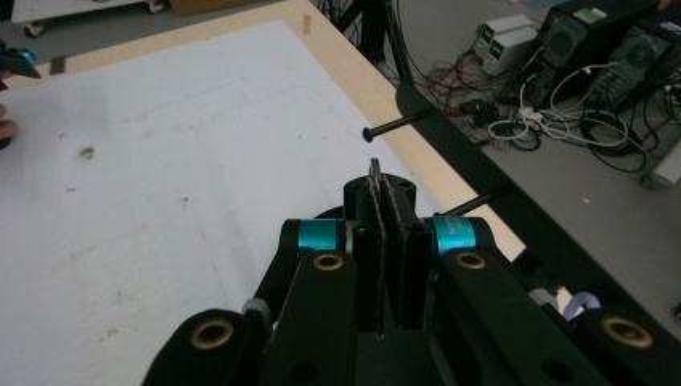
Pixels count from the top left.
Input: Which object has the greater depth, the point at (411,90) or the point at (143,166)?
Output: the point at (143,166)
Input: Estimate the distance between the camera and the point at (65,113).
Output: 47.1 centimetres
Input: Compute the norm of the vector from the point at (567,132) to the point at (628,256).
Output: 53.5 centimetres
Input: From the camera's point of view, is the point at (567,132) more than 90 centimetres away?
Output: yes
Input: If I'm looking through this camera, how far away is the point at (260,230)?
Output: 37.4 centimetres
Input: i need the depth for the point at (432,161)
Output: 44.5 centimetres
Input: How far off is the point at (628,256) from whoever took this picture?
Output: 110.9 centimetres
